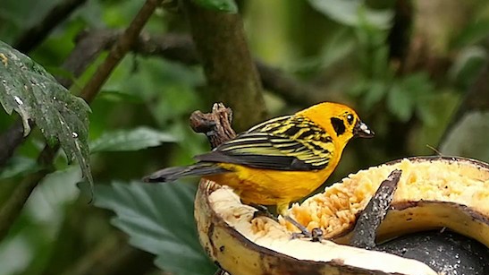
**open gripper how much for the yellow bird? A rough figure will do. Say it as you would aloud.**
Forty-six millimetres.

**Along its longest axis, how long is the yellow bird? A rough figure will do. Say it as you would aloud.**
One hundred twenty-eight millimetres.

